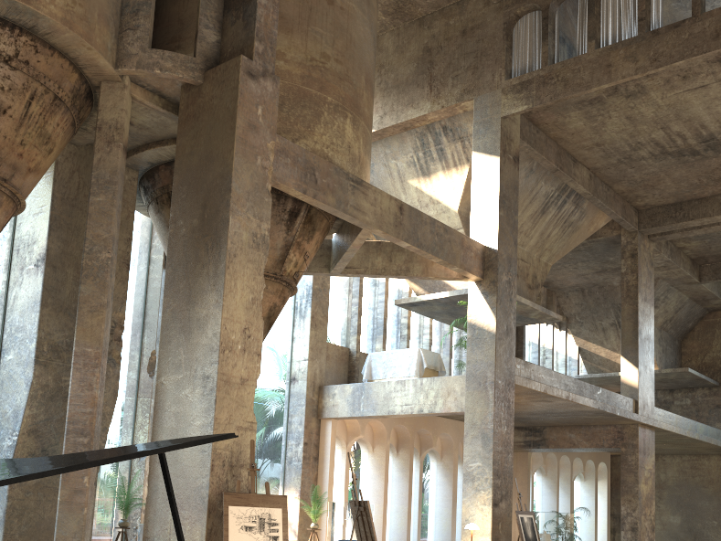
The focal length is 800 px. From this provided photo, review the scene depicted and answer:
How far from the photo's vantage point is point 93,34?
9329 mm

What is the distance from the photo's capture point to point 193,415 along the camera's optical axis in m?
8.60

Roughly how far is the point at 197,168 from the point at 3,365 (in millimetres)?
4303

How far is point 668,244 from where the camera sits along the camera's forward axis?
23204 millimetres

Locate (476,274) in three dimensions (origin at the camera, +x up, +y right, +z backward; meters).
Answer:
(-0.09, 2.09, -14.72)

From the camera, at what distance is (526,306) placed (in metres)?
18.4

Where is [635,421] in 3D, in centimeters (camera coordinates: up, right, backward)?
(-365, 666, -1928)

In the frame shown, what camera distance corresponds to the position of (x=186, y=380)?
881 centimetres

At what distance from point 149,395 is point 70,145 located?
4749 millimetres

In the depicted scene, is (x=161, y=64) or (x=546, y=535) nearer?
(x=161, y=64)

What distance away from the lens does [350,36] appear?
1289 cm

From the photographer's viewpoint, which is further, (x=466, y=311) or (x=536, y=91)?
(x=466, y=311)

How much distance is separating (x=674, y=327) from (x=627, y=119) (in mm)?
13203

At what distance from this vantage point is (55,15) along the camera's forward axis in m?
8.85

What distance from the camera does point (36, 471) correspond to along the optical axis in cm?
167

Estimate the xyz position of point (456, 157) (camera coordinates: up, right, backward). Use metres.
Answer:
(2.29, 1.98, -17.19)

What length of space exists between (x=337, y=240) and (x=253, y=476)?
6911 millimetres

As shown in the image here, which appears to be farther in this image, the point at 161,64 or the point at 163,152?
the point at 163,152

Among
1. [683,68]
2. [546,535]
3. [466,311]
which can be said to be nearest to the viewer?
[683,68]

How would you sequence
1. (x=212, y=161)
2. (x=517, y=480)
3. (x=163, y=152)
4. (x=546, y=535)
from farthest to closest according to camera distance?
(x=546, y=535), (x=517, y=480), (x=163, y=152), (x=212, y=161)

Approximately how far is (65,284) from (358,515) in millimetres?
5239

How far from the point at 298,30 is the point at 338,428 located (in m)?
8.88

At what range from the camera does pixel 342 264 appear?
1439 cm
